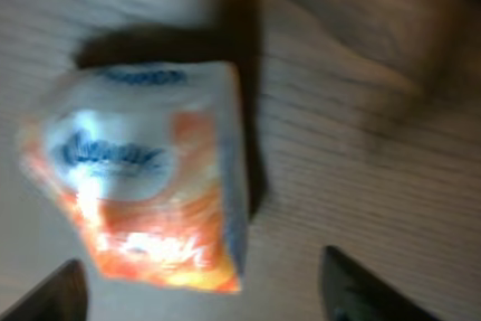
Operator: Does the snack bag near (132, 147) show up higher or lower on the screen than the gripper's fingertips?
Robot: higher
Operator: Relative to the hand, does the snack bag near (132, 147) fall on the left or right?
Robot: left
